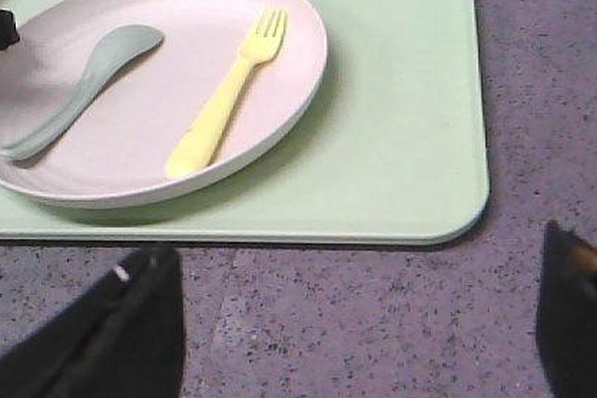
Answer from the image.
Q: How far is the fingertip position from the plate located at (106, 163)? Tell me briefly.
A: The distance separating the plate located at (106, 163) from the fingertips is 32.6 centimeters.
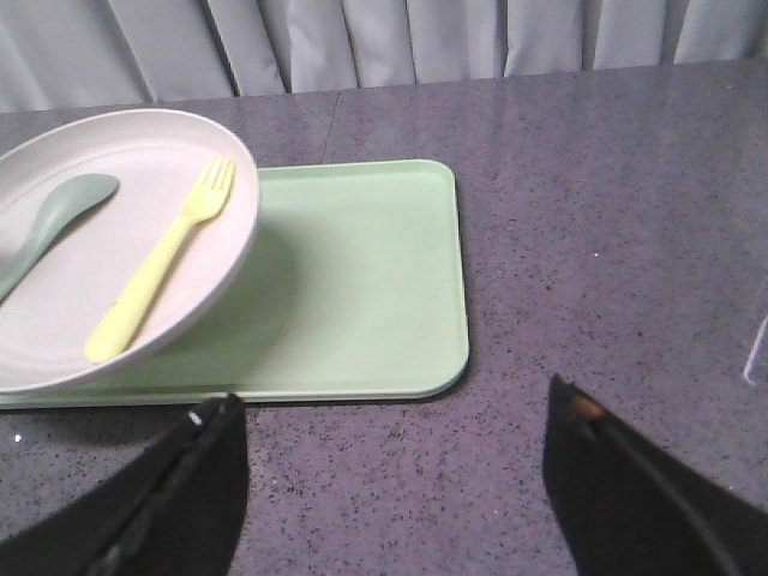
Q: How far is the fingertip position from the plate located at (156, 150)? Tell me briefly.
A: The distance separating the plate located at (156, 150) from the fingertips is 39.4 centimeters.
